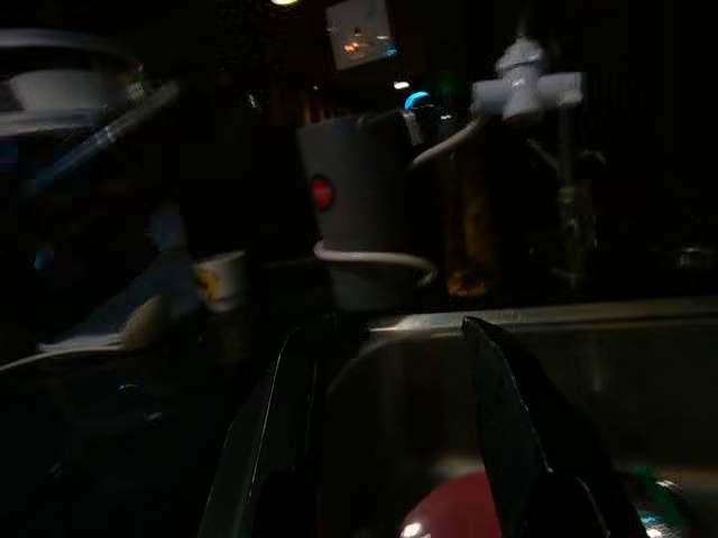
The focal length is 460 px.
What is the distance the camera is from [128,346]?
21.45 inches

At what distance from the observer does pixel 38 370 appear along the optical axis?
512 millimetres

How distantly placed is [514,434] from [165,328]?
0.573 m

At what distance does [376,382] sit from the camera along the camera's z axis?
495mm

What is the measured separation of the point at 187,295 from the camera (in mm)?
661

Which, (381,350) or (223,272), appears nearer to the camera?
(381,350)

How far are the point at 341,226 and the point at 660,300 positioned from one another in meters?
0.340

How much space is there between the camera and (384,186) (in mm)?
525

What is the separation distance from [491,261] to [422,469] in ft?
0.827

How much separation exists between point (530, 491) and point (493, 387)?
0.022m

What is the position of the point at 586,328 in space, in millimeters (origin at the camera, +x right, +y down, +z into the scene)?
(226, 64, 450)

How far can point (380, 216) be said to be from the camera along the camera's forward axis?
1.727ft

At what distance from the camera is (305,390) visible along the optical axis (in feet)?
0.254

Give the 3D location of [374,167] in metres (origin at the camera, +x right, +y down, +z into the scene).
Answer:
(0.016, -0.111, 0.517)

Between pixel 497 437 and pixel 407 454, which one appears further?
pixel 407 454

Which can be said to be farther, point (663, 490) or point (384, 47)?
point (384, 47)

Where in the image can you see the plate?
(472, 511)

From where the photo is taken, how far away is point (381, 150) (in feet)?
1.704
